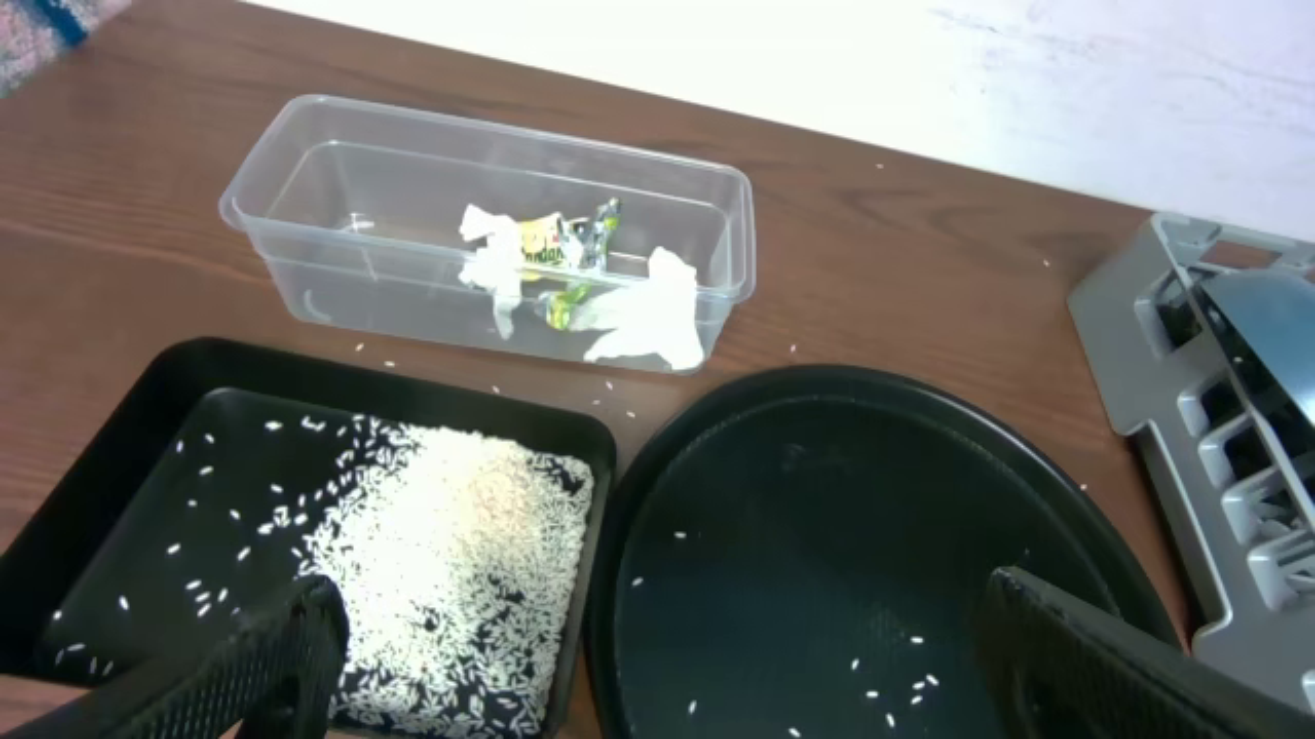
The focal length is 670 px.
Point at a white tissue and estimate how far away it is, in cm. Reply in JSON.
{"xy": [642, 315], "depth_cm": 43.7}
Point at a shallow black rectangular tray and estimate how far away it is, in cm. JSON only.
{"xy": [216, 382], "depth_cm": 41.1}
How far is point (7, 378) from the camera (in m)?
0.399
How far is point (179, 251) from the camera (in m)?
0.478
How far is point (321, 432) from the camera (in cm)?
40.8
